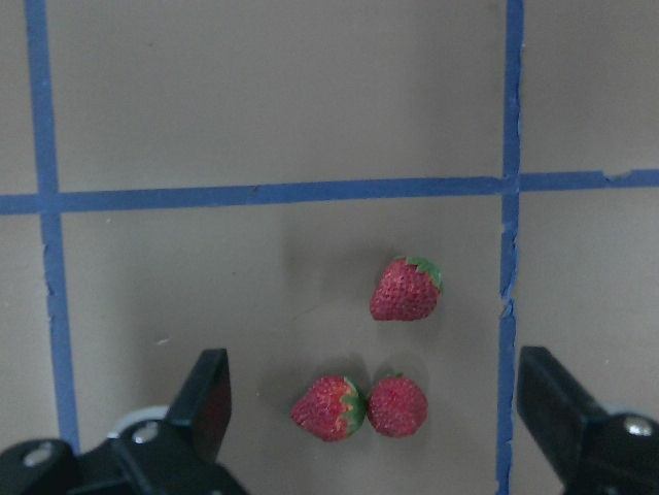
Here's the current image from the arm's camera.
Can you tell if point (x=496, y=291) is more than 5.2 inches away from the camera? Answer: Yes
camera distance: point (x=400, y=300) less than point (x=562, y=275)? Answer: Yes
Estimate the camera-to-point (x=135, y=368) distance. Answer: 9.9 inches
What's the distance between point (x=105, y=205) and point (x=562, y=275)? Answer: 9.7 inches
